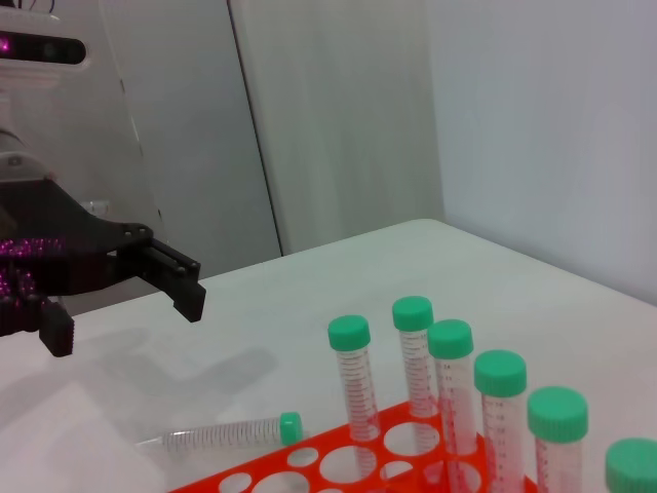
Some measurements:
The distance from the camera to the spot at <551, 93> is 59.9 cm.
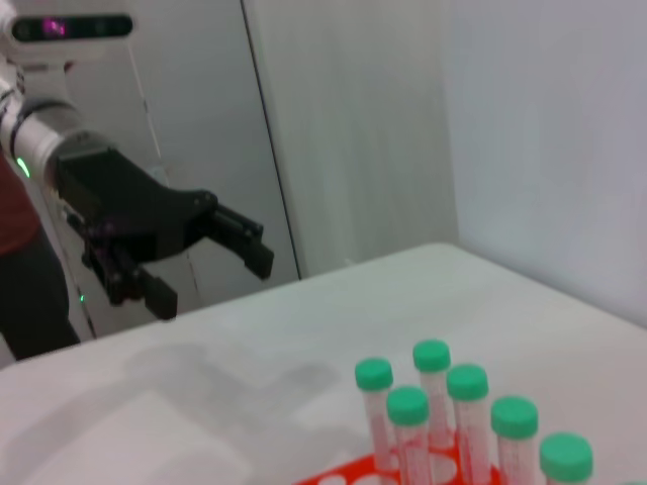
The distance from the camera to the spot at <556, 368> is 53.0 cm.
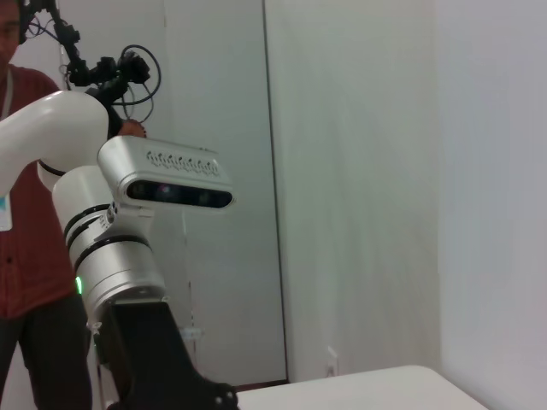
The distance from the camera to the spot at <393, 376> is 75.0 cm.
